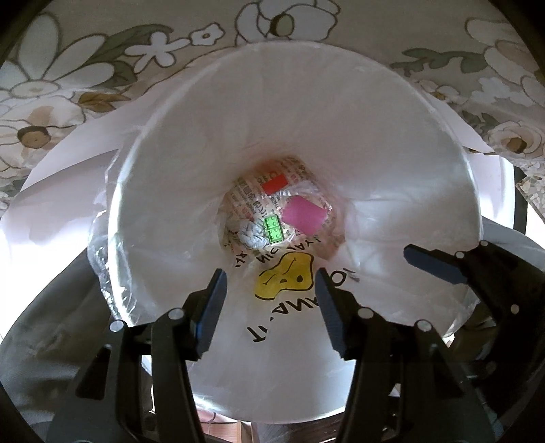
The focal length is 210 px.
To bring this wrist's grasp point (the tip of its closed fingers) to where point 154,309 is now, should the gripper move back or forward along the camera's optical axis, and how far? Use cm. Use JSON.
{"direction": "back", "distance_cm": 3.7}

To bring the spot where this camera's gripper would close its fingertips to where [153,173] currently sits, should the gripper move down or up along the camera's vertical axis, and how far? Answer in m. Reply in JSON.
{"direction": "up", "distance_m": 0.058}

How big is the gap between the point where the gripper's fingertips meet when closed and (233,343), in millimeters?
80

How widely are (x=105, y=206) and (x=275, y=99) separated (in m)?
0.112

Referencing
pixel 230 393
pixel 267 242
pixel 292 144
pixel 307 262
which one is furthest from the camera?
pixel 267 242

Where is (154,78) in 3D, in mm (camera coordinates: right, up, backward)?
(-53, 66, -67)

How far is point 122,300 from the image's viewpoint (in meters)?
0.077

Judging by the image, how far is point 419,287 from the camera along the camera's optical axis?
0.512 feet

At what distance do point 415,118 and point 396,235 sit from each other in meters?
0.131

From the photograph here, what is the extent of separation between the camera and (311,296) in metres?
0.239

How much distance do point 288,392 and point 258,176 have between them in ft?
0.973

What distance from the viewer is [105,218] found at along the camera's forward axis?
0.070 metres

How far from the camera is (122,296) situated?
7.7 centimetres

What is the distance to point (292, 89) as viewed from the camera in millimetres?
106

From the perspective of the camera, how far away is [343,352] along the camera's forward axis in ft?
0.211

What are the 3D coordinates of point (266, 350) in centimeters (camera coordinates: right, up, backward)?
(-0.4, -12.0, -17.2)

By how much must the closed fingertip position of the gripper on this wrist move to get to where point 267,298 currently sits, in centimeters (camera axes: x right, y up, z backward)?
(-0.3, -5.4, -10.9)

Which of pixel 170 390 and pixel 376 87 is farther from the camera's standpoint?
pixel 376 87

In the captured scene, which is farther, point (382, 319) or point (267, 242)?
point (267, 242)

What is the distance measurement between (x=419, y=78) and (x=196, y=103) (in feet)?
0.393

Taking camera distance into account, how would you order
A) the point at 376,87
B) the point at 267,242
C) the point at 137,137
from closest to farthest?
the point at 137,137, the point at 376,87, the point at 267,242

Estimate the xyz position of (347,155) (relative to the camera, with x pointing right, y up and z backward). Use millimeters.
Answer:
(80, 71, -198)

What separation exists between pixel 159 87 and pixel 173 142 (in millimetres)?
31

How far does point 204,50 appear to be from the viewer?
0.063 meters

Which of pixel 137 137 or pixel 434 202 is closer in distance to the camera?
pixel 137 137

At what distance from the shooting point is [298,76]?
3.62 inches

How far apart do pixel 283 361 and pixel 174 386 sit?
0.155 m
